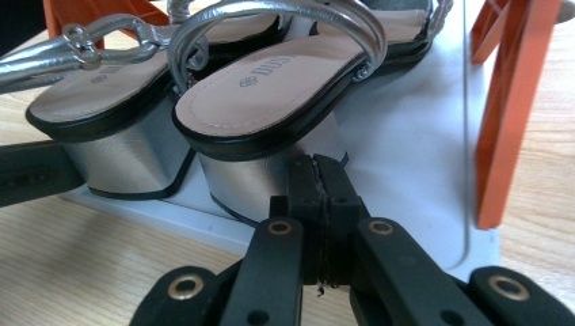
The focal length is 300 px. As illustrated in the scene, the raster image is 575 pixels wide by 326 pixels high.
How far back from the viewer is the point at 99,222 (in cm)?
15.7

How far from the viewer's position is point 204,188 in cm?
14.6

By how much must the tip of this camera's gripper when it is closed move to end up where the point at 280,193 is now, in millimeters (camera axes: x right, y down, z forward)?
(-11, 2, -16)

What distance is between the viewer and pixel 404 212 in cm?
11.9

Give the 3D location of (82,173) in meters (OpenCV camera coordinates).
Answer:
(-0.095, 0.004, 0.136)

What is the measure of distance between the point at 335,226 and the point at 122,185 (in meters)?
0.11

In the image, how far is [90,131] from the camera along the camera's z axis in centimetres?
11.3

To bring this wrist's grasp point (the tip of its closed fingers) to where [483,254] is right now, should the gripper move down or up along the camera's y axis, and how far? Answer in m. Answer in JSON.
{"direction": "down", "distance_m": 0.020}

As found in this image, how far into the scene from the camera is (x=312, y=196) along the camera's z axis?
0.08 m

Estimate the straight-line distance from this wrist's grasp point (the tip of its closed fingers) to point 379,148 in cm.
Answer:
5.0

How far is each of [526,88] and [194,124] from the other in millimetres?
104

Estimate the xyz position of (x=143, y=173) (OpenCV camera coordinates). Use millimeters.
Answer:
(-66, 4, 134)

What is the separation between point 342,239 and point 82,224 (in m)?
0.15

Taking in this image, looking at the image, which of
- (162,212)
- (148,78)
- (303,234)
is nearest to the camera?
(303,234)

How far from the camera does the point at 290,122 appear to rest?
0.08 metres

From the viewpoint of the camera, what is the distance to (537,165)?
0.435ft

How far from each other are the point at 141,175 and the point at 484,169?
14.5cm

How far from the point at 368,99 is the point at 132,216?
0.465 feet

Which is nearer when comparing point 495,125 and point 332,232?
point 332,232

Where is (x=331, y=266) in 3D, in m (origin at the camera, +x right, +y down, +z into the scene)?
(0.012, 0.027, 0.078)

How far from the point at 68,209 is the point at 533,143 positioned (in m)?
0.25

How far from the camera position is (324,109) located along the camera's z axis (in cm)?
9.0

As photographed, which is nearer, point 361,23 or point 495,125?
point 361,23

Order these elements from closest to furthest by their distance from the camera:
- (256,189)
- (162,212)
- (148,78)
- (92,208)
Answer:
(256,189)
(148,78)
(162,212)
(92,208)

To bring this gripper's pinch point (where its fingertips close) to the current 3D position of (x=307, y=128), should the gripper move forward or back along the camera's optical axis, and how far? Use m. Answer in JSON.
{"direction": "back", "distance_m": 0.028}

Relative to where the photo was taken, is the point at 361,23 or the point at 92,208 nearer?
the point at 361,23

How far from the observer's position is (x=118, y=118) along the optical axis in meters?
0.11
